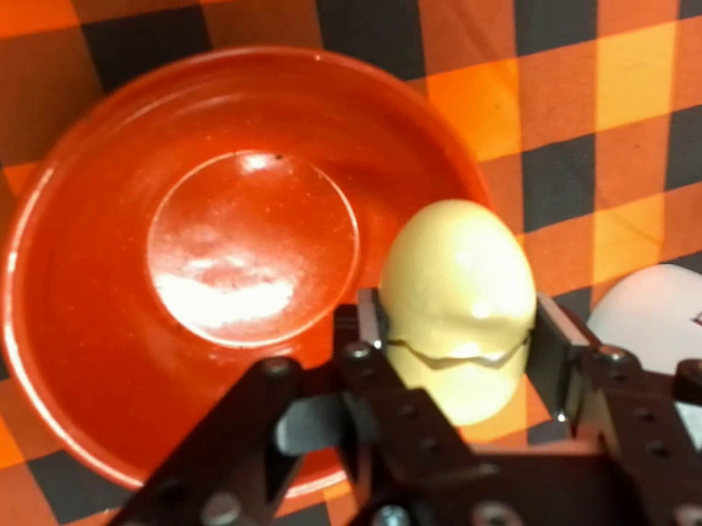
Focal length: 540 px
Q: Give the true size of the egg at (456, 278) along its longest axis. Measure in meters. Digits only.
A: 0.063
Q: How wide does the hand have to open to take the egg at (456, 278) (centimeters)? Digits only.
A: 4.1
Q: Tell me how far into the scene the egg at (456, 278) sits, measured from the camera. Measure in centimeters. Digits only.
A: 14.0
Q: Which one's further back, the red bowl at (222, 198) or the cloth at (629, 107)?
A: cloth
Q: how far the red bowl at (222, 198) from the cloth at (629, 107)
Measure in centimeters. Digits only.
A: 19.1
